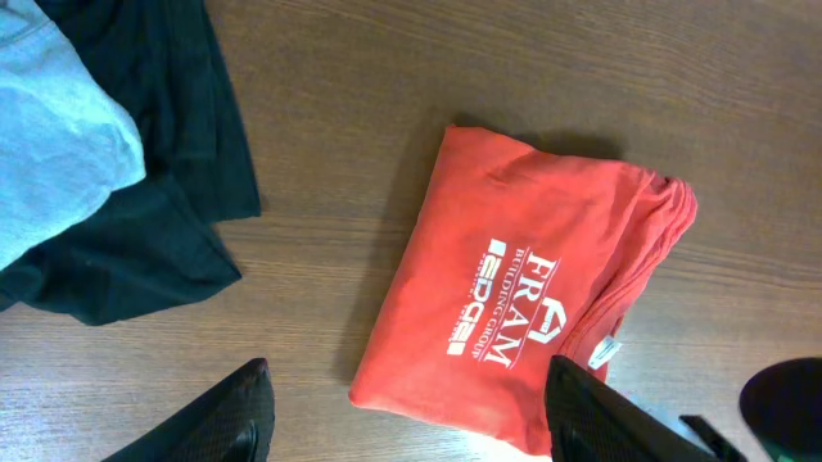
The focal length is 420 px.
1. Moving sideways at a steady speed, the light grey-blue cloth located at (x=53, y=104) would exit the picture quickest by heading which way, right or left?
left
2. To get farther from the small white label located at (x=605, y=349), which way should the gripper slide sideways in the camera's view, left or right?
left
